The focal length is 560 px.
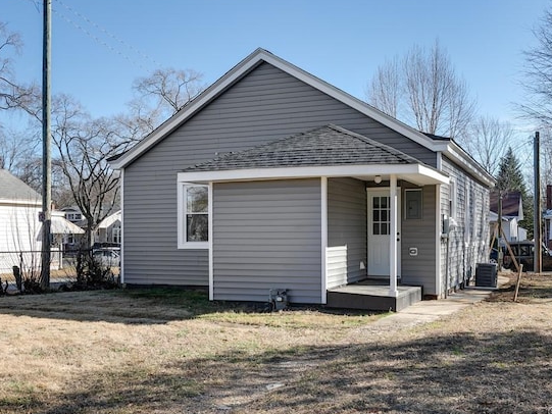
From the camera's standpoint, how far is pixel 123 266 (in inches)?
578

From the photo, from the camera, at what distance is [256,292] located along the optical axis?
11057 millimetres

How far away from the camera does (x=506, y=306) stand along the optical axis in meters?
11.0

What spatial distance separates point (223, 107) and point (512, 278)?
38.6ft

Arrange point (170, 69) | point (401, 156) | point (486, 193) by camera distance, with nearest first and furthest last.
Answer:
point (401, 156), point (486, 193), point (170, 69)

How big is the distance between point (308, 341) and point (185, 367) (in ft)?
6.87

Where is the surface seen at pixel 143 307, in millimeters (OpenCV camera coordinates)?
(-2630, 1993, 11104)

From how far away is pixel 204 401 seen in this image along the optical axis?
520 cm

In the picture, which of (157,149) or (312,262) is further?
(157,149)

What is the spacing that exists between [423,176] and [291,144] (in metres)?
2.86

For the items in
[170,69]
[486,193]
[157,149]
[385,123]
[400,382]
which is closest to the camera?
[400,382]

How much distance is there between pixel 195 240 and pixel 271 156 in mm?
4095

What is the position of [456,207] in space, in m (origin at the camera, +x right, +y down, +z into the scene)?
(4.66, 0.01, 14.29)

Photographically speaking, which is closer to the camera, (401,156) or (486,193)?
(401,156)

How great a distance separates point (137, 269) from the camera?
47.9ft

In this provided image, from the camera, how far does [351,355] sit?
6791mm

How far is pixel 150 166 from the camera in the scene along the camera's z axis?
14637 millimetres

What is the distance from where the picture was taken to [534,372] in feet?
18.7

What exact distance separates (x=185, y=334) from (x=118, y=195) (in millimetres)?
46713

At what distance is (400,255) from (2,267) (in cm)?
1698

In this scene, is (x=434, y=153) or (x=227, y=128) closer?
(x=434, y=153)

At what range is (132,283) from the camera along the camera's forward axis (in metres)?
14.6

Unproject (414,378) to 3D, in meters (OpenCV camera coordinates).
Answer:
(1.39, 1.72, 5.57)
